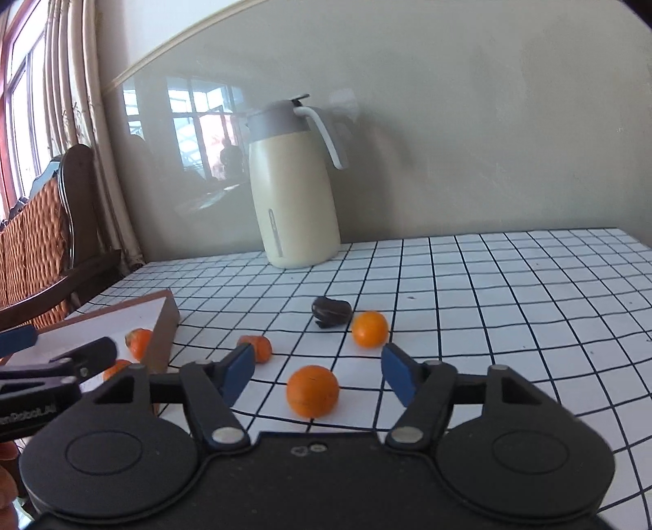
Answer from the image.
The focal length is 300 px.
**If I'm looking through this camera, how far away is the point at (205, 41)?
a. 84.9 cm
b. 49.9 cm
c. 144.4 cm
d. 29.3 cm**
b

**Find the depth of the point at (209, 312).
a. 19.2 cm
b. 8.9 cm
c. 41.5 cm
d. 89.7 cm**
c

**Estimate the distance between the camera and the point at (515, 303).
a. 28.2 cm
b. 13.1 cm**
a

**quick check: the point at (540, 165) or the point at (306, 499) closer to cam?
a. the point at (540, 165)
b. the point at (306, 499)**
b

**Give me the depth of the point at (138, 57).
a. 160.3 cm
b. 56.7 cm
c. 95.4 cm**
b

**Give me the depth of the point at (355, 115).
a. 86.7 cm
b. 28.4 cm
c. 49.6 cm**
c

